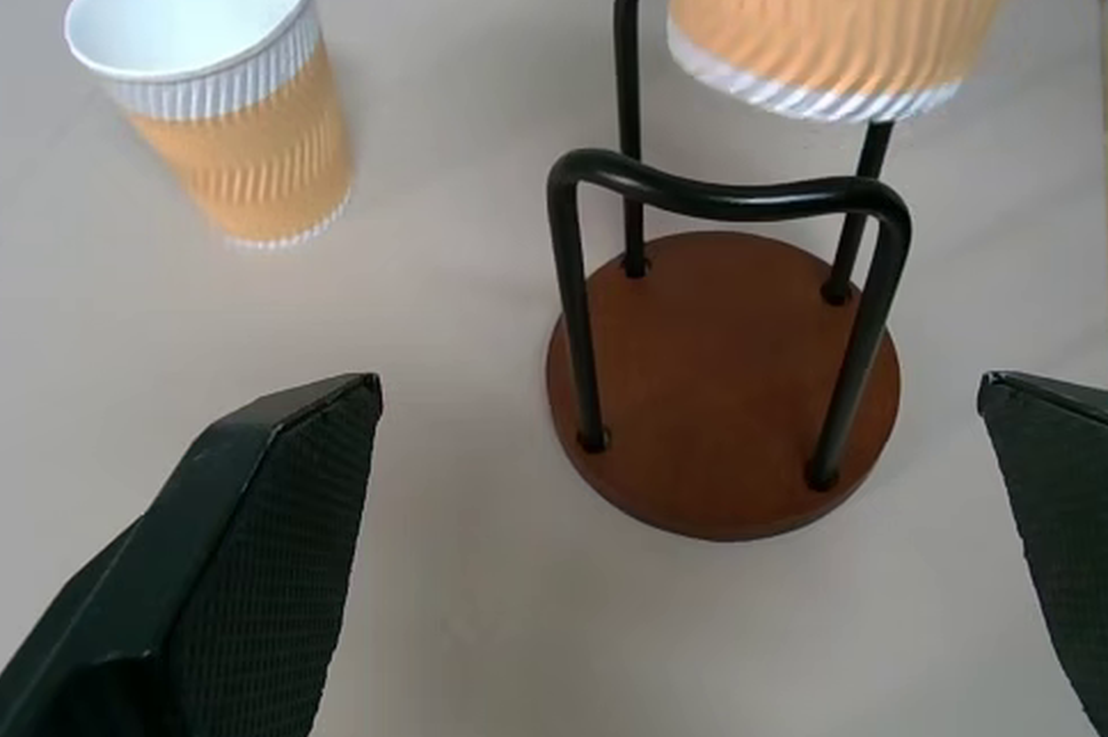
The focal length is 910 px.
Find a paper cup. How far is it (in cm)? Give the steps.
Pixel: (195, 24)
Edge pixels: (153, 146), (315, 12)
Apparent size = √((315 - 153)² + (146 - 12)²) = 210 px
True size ≈ 6.4 cm
Distance = focal length · true size / apparent size = 910 · 6.4 / 210 = 27.7 cm
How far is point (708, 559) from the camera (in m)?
0.246
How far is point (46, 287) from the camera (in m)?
0.319
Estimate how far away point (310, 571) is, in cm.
8.1
